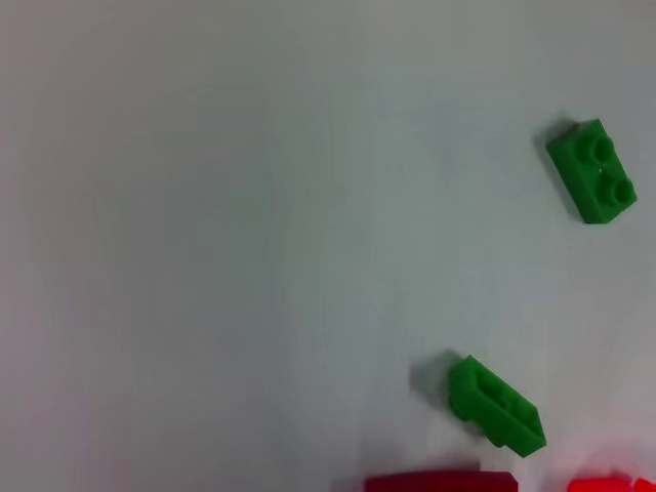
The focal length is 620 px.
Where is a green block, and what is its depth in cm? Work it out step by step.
Pixel: (482, 399)
Endpoints: (448, 374), (541, 447)
Size in the image = √((541 − 448)² + (447 − 374)²) = 118 px
True size ≈ 3.4 cm
Distance from the camera = focal length × true size / size in the image = 620 × 3.4 / 118 = 17.9 cm
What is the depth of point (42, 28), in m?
0.154
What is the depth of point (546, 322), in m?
0.206
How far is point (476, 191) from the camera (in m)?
0.195
